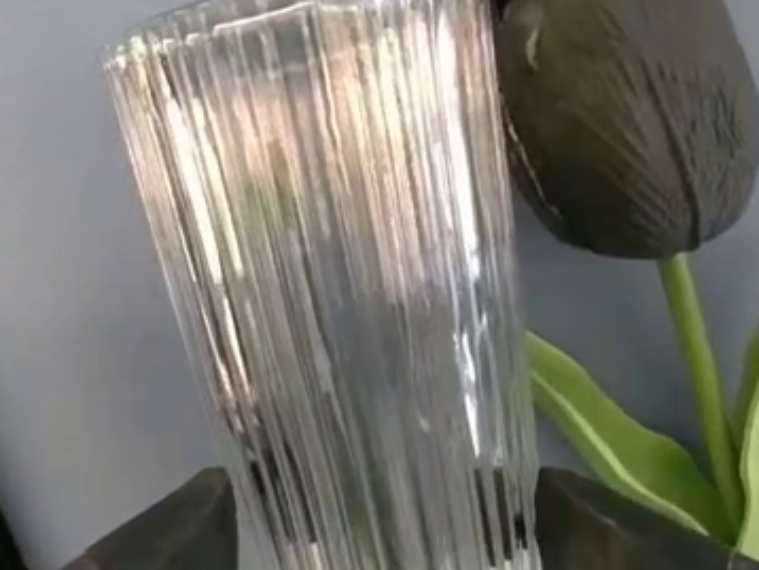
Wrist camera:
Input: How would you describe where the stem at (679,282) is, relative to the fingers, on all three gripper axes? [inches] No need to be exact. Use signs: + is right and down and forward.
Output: 2, -1, 0
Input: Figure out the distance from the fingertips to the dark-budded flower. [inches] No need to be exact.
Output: 3
